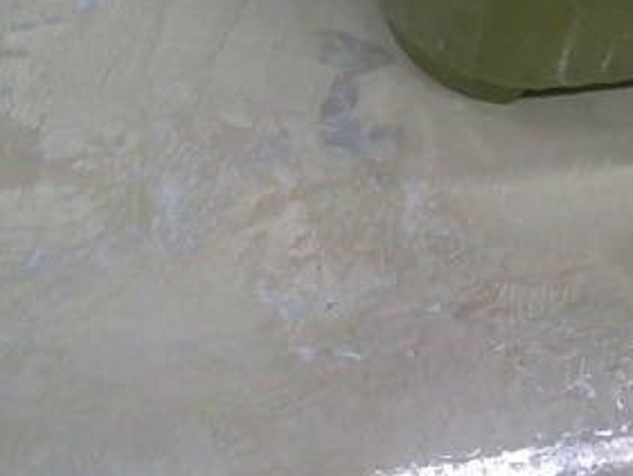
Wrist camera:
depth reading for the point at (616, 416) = 13.0 inches.
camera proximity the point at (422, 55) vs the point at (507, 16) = The point at (507, 16).
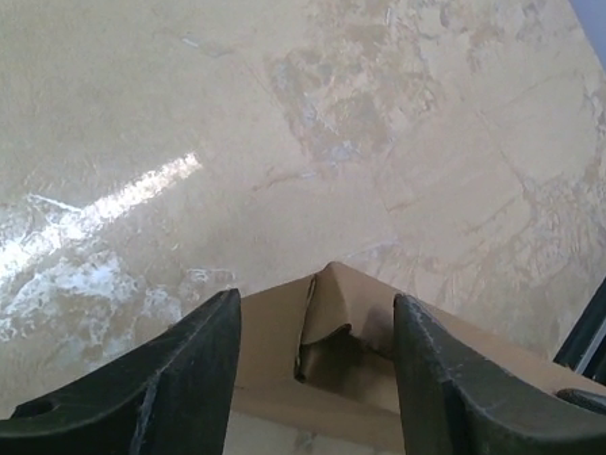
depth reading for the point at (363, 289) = 6.0 inches.
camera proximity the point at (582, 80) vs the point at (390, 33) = The point at (390, 33).
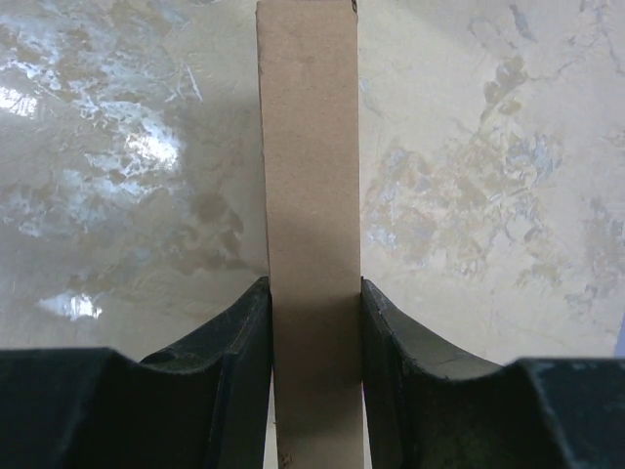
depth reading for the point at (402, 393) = 2.7 inches.
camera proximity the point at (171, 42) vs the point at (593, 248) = The point at (171, 42).
